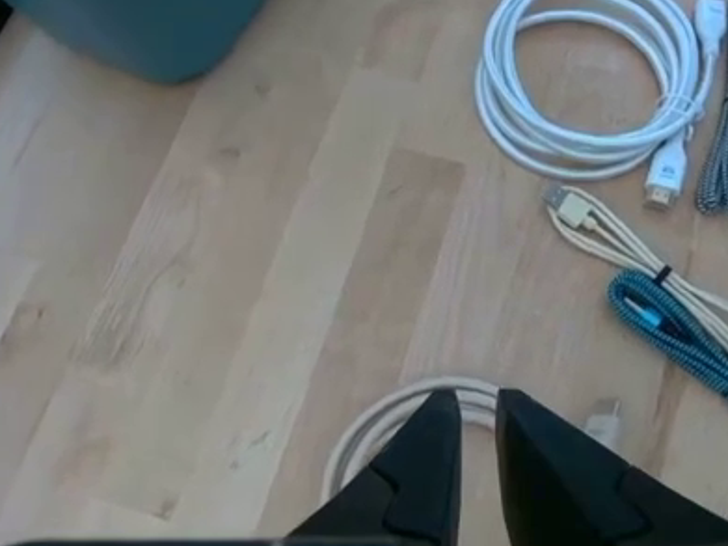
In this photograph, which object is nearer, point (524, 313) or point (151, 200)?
point (524, 313)

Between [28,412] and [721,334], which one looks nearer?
[721,334]

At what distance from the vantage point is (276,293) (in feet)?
1.187

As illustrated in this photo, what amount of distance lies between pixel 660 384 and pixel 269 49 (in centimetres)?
32.8

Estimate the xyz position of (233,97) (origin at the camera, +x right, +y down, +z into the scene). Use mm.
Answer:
(-85, -115, 413)

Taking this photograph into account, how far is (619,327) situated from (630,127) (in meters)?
0.130

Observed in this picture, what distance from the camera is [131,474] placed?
33.7 centimetres

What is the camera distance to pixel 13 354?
371mm

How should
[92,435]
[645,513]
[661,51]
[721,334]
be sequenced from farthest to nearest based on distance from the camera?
1. [661,51]
2. [92,435]
3. [721,334]
4. [645,513]

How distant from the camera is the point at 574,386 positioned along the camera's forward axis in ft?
1.048

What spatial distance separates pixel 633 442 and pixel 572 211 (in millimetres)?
134

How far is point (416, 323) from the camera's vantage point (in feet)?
1.128

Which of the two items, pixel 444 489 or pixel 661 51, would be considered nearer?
pixel 444 489

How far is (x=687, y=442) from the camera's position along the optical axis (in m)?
0.301

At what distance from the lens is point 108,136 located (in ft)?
1.361

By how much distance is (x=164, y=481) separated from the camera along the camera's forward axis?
333mm

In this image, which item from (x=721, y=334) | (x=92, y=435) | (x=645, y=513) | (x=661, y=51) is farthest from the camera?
(x=661, y=51)

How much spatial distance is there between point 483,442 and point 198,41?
0.301 metres

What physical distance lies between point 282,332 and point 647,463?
0.699 feet

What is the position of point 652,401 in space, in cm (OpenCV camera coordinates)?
(15.7, 7.0, 31.1)

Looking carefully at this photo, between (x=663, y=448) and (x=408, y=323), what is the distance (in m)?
0.153

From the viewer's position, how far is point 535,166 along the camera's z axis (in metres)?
0.364

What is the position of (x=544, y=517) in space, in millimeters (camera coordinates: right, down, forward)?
(23, 31, 74)
